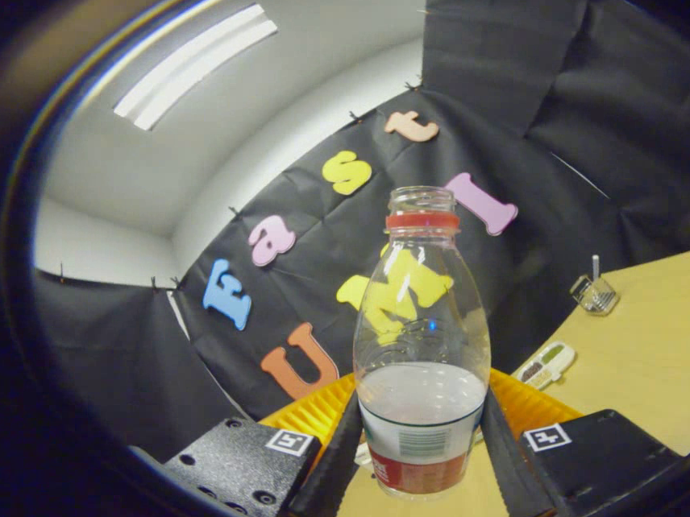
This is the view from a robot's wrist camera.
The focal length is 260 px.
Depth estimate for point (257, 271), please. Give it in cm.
114.1
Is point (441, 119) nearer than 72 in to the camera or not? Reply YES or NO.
YES.
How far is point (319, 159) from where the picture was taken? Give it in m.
1.254
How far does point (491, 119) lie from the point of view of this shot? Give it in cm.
93.0
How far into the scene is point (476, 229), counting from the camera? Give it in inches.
33.3
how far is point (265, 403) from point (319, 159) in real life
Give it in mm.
1282
